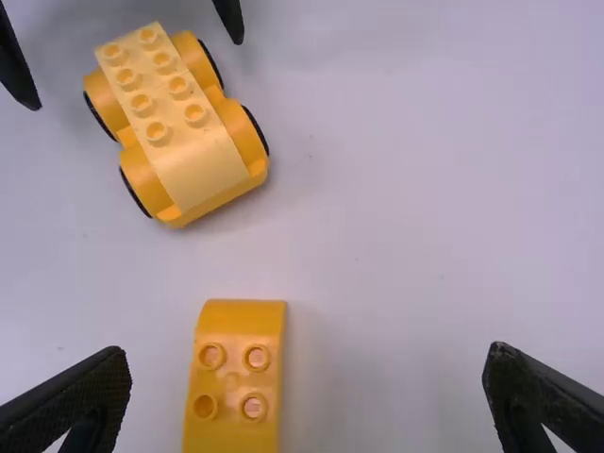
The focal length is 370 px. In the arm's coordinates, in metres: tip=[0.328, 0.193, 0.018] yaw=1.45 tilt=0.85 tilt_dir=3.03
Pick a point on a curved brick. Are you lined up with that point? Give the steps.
Curved brick: at (237, 378)
Going straight down, the gripper lands at: (309, 373)
Error right in the image ≈ -0.024 m
Error up in the image ≈ -0.002 m
Image right, in the arm's axes = (cos(yaw), sin(yaw)) = (cos(1.45), sin(1.45)) = (0.121, 0.993)
Image up, in the arm's axes = (-sin(yaw), cos(yaw)) = (-0.993, 0.121)
Move = error right × image right + error up × image up = -0.024 × (0.121, 0.993) + (-0.002) × (-0.993, 0.121) = (-0.001, -0.024) m
Target = tip + move = (0.328, 0.193) + (-0.001, -0.024) = (0.327, 0.169) m
Distance to move = √((-0.001)² + (-0.024)²) = 0.024 m
Lined up (within 0.02 m)? 0.024 ≥ 0.02, so no
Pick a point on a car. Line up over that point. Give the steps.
Car: at (175, 127)
Going straight down, the gripper lands at: (309, 373)
Error right in the image ≈ -0.051 m
Error up in the image ≈ 0.089 m
Image right, in the arm's axes = (cos(yaw), sin(yaw)) = (cos(1.45), sin(1.45)) = (0.121, 0.993)
Image up, in the arm's axes = (-sin(yaw), cos(yaw)) = (-0.993, 0.121)
Move = error right × image right + error up × image up = -0.051 × (0.121, 0.993) + 0.089 × (-0.993, 0.121) = (-0.095, -0.040) m
Target = tip + move = (0.328, 0.193) + (-0.095, -0.040) = (0.233, 0.153) m
Distance to move = √((-0.095)² + (-0.040)²) = 0.103 m
Lined up before moving (within 0.02 m)? 0.103 ≥ 0.02, so no
